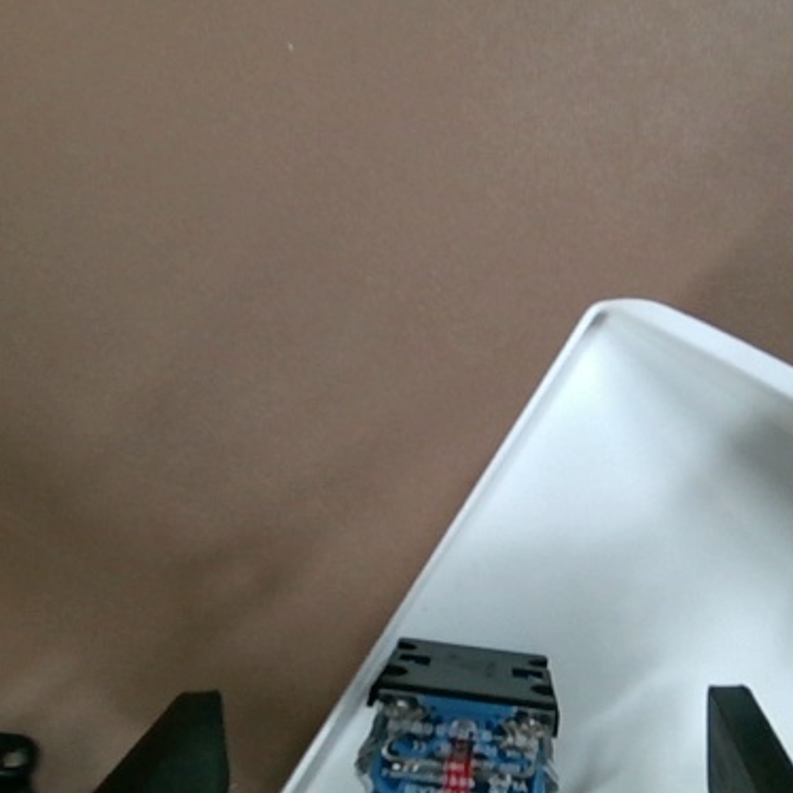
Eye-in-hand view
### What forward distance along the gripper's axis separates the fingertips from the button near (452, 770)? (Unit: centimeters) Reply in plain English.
About 0.9 cm.

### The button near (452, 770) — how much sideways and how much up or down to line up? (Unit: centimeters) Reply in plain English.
Shift it 0.4 cm to the left and 2.0 cm down.

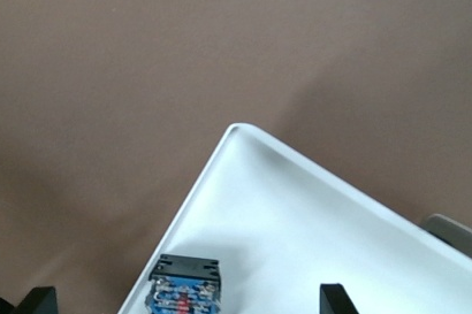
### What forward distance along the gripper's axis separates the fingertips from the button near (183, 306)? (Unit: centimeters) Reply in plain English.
About 7.0 cm.

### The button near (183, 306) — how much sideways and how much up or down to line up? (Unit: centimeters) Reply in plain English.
Shift it 0.7 cm to the left and 4.3 cm down.

